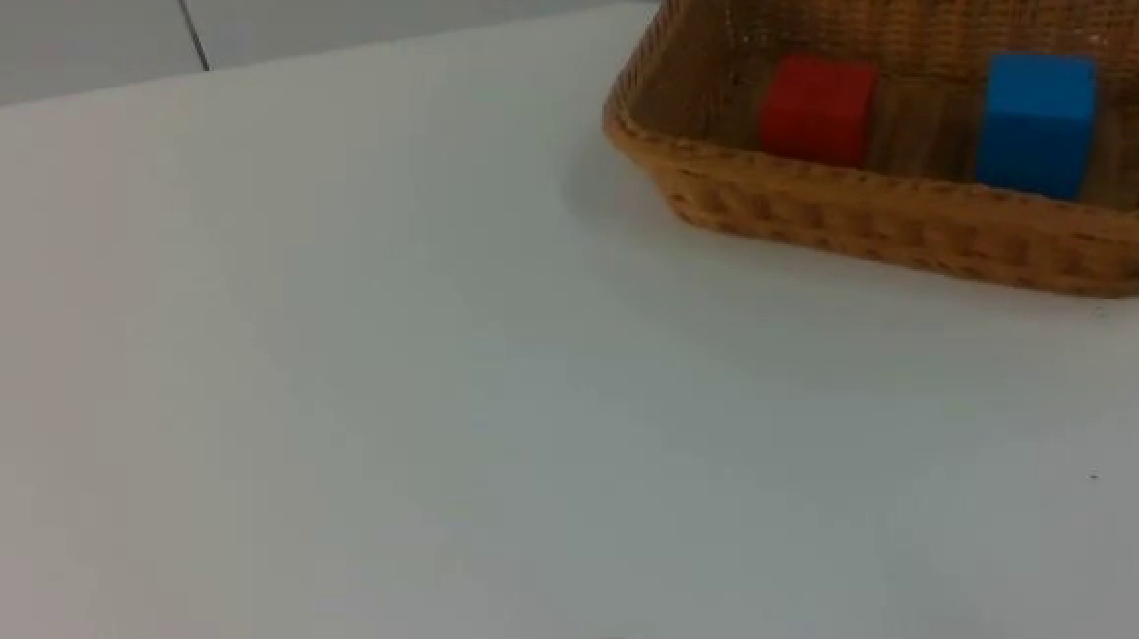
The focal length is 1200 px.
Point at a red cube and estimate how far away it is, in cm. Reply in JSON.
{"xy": [819, 103], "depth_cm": 57.9}
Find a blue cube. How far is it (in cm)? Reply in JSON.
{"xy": [1043, 95], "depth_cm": 57.4}
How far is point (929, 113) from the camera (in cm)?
65.9
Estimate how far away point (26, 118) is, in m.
0.712
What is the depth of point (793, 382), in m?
0.545
